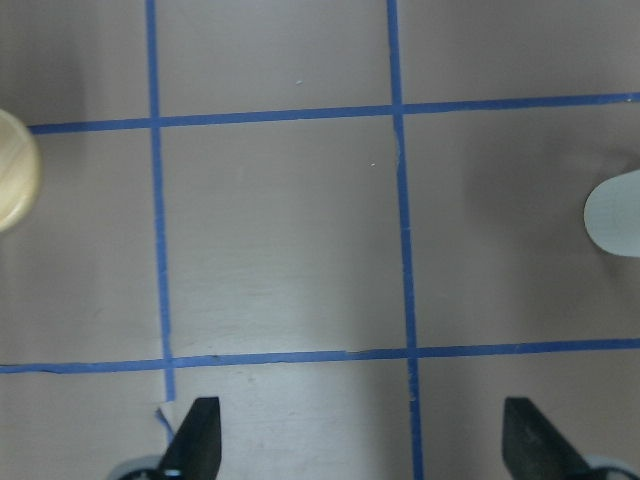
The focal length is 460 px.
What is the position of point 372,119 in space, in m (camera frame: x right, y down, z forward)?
(0.049, -0.120, 0.454)

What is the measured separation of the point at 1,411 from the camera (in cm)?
46.1

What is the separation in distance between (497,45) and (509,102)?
0.06 m

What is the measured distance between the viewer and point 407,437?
1.478 feet

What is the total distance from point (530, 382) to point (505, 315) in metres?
0.07

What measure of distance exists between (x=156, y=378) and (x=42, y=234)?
18.3cm

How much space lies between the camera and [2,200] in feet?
1.45

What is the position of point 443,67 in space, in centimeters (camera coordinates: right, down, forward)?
(11.8, -17.0, 45.2)

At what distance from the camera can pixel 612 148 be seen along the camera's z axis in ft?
1.47

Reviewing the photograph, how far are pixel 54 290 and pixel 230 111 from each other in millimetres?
250

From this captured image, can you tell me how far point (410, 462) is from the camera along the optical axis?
1.477 ft

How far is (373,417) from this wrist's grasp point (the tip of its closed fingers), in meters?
0.32

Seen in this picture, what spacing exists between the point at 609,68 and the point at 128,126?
1.555 ft

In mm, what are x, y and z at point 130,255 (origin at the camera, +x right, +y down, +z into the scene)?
(-190, 14, 459)

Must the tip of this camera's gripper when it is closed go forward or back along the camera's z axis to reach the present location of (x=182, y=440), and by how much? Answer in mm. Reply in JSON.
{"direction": "back", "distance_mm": 42}

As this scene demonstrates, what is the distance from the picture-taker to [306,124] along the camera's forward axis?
45.6cm

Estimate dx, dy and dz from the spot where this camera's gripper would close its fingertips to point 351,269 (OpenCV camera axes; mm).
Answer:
(16, -30, 293)

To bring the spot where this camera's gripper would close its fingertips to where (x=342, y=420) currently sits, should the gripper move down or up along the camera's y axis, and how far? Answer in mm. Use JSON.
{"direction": "down", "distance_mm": 117}

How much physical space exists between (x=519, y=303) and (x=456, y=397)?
0.360 feet

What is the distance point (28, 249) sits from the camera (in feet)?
1.51

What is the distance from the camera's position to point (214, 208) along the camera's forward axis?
458mm

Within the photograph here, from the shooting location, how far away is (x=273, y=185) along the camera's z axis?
1.497 feet
